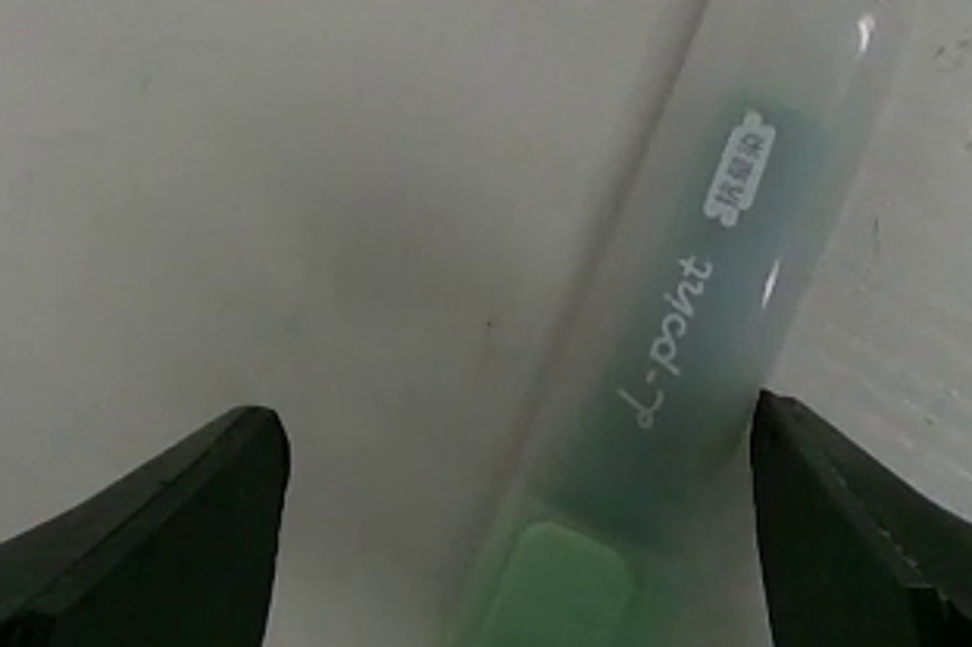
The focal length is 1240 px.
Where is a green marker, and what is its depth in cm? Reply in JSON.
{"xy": [757, 142], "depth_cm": 14.1}
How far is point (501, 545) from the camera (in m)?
0.150
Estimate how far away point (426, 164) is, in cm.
16.0
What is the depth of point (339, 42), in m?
0.161
